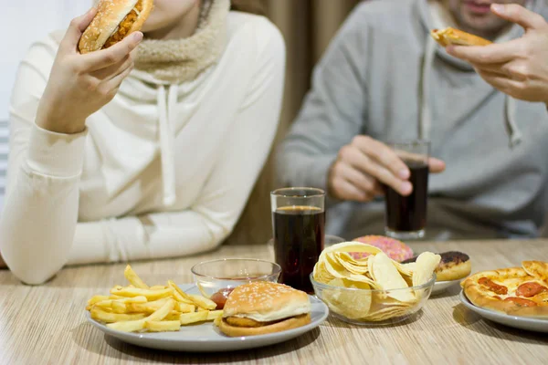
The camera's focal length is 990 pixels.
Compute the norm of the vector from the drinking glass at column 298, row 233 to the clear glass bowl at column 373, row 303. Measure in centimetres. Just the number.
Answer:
17.5
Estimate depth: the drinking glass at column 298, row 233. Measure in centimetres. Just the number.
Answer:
125.9
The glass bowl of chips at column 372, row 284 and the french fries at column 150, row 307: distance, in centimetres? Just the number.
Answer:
25.0
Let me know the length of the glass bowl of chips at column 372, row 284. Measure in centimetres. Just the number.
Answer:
14.1
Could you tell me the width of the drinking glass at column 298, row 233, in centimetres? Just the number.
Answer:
6.4
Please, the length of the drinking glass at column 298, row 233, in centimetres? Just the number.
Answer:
13.0
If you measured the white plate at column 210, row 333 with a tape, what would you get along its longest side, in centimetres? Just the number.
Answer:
25.2
